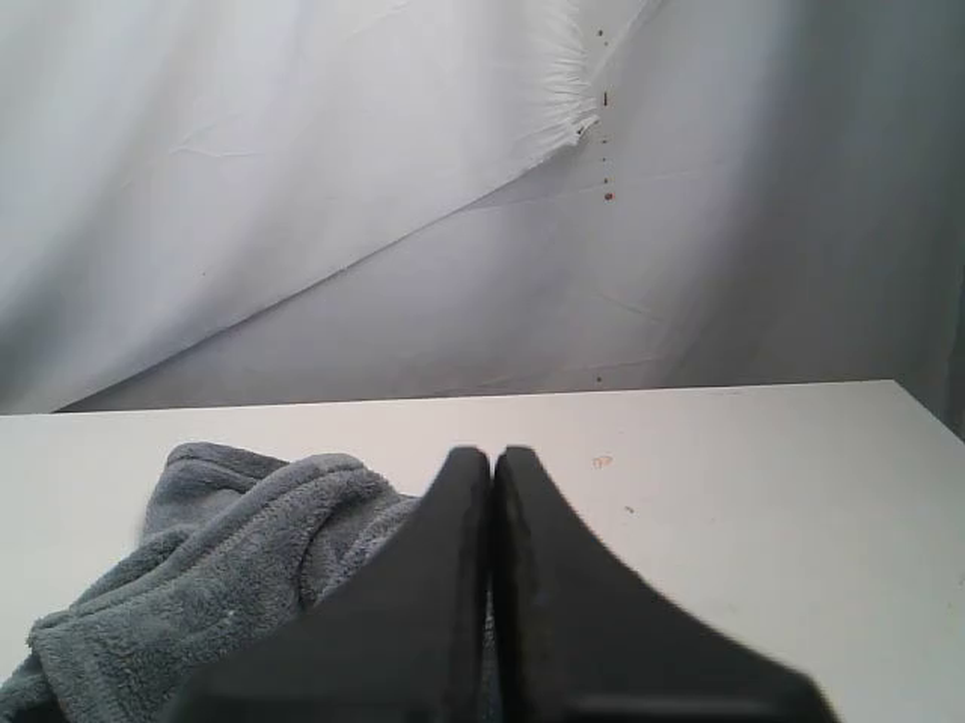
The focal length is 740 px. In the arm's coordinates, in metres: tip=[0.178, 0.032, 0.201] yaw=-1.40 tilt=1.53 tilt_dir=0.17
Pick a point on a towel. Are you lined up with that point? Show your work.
Towel: at (225, 574)
Where the gripper would land if lowered vertically: below the picture
Error right in the picture ≈ -0.135 m
Error up in the picture ≈ 0.194 m
Picture right, in the arm's axes = (cos(yaw), sin(yaw)) = (cos(-1.40), sin(-1.40)) = (0.170, -0.985)
Picture up, in the arm's axes = (-sin(yaw), cos(yaw)) = (0.985, 0.170)
Move = error right * picture right + error up * picture up = -0.135 * (0.170, -0.985) + 0.194 * (0.985, 0.170) = (0.168, 0.166) m
New position = tip + move = (0.178, 0.032) + (0.168, 0.166) = (0.346, 0.198) m
Distance to move = sqrt(0.168^2 + 0.166^2) = 0.236 m
Lined up (within 0.02 m)? 0.236 >= 0.02, so no
